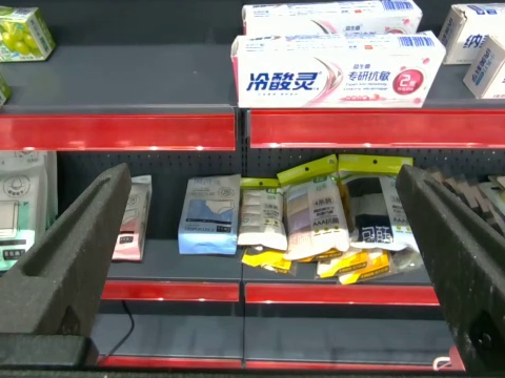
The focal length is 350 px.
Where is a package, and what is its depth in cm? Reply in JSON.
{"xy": [209, 216], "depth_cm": 72.5}
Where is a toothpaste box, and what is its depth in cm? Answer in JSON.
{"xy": [331, 69], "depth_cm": 31.9}
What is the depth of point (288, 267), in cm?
69.1
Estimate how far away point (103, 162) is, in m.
0.829
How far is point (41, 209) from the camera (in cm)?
72.7
